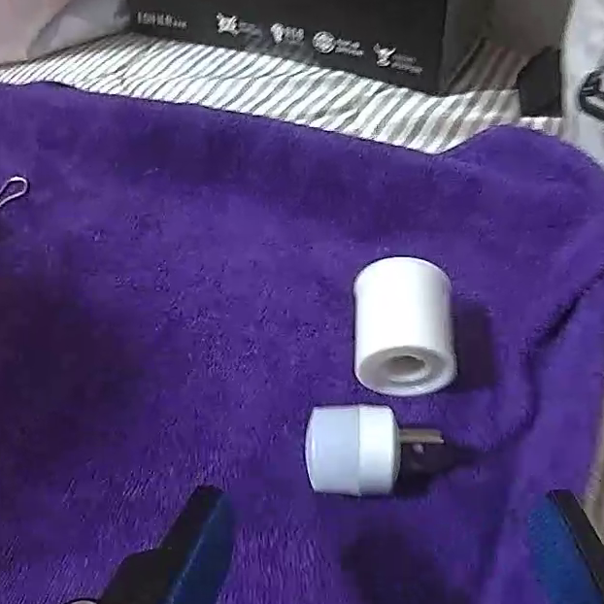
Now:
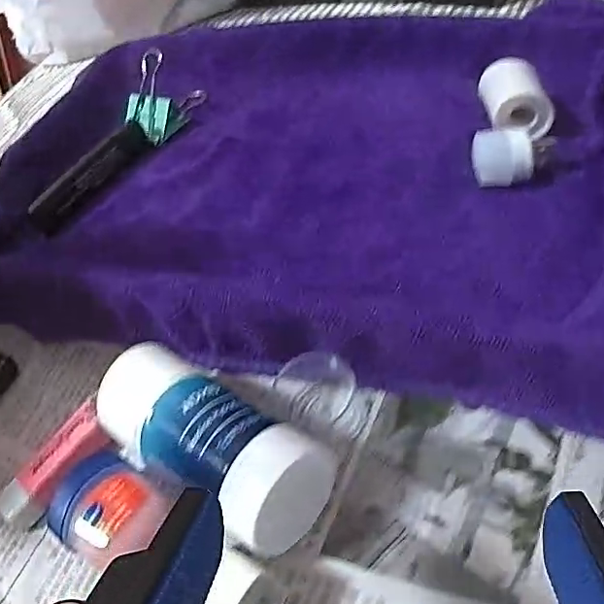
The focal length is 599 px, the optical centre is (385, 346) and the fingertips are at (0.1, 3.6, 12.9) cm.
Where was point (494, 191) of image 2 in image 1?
[332, 500]
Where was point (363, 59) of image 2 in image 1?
[220, 179]
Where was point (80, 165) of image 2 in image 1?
out of view
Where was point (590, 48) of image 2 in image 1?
[547, 241]
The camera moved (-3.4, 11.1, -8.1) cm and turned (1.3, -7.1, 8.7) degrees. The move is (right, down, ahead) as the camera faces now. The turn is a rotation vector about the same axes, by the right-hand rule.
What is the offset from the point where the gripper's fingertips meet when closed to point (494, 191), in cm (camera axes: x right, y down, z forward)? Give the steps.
Same point in image 1: (332, 500)
Lens distortion: small
Corrected for the turn = (332, 500) rotated by (-1.3, 7.1, -8.7) degrees = (431, 515)
Disparity in y = 515 - 191 = 324 px
Pixels from centre = 515 - 346 = 169 px
Depth = (focal length × move down - pixels from centre × move ahead) / disparity = (599 × 11.1 - 169 × (-8.1)) / 324 = (6648.9 - (-1368.9)) / 324 = 8017.8 / 324 = 24.7 cm
Right of the camera ≈ 4.7 cm
Down from the camera ≈ -6.6 cm
Offset = (right, down, depth) - fingertips = (4.7, -6.6, 24.7) - (0.1, 3.6, 12.9) = (4.6, -10.2, 11.8) cm
Would the fingertips close on that exact spot? no
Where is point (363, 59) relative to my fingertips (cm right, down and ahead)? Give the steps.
Same point in image 1: (220, 179)
Lens distortion: too large to triangulate
Depth by eye ≈ 31.1 cm
Right of the camera ≈ -1.2 cm
Down from the camera ≈ -16.2 cm
Offset = (right, down, depth) - fingertips = (-1.2, -16.2, 31.1) - (0.1, 3.6, 12.9) = (-1.3, -19.8, 18.2) cm
Would the fingertips close on that exact spot? no
